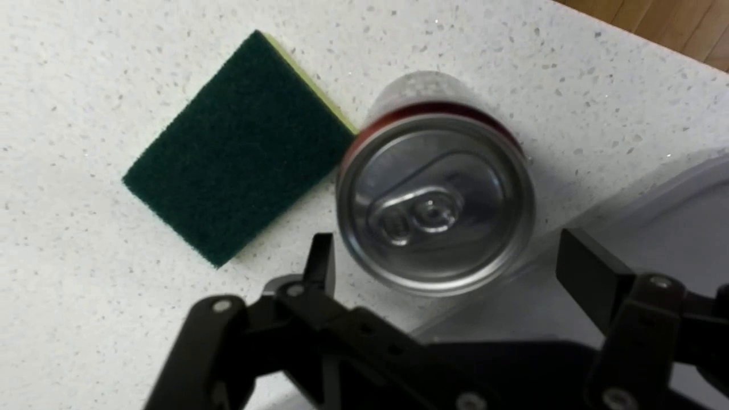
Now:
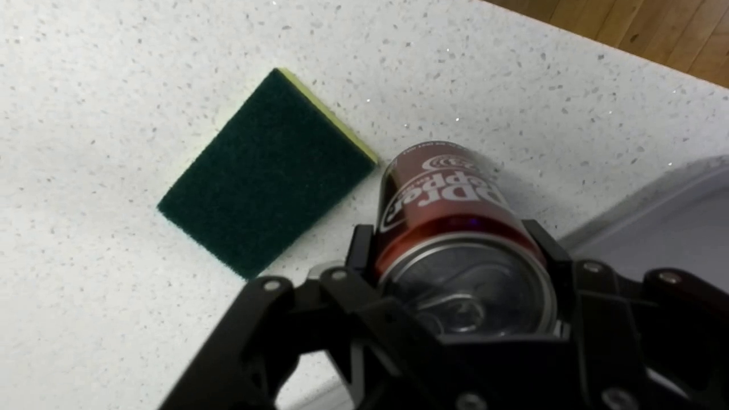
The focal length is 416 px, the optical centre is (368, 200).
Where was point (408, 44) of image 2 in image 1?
[393, 13]
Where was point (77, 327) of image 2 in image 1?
[30, 314]
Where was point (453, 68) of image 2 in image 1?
[441, 41]
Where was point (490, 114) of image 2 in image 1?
[479, 93]
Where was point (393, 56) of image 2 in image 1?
[377, 25]
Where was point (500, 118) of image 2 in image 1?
[490, 98]
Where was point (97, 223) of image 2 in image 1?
[56, 199]
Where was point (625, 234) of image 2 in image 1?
[620, 228]
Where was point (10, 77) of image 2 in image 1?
out of view
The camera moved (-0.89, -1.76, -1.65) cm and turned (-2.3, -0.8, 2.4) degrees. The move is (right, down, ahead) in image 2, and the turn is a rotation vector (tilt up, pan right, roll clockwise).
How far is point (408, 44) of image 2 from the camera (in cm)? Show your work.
In image 1: (393, 13)
Lens distortion: small
With the camera's turn undone = (393, 13) rotated by (2.3, 0.8, -2.4) degrees = (391, -9)
Shift in y = -9 - 44 = -53 px
Pixels from centre = -9 - 200 = -209 px
Depth = (focal length * move down - pixels from centre * move ahead) / shift = (416 * (-1.76) - (-209) * (-1.65)) / (-53) = (-732.16 - 344.85) / (-53) = -1077.01 / (-53) = 20.3 cm
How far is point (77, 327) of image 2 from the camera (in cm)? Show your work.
In image 1: (30, 314)
Lens distortion: small
With the camera's turn undone = (30, 314) rotated by (2.3, 0.8, -2.4) degrees = (48, 309)
Shift in x = 48 - 77 = -29 px
Pixels from centre = 48 - 368 = -320 px
Depth = (focal length * move right - pixels from centre * move ahead) / shift = (416 * (-0.89) - (-320) * (-1.65)) / (-29) = (-370.24 - 528) / (-29) = -898.24 / (-29) = 31.0 cm
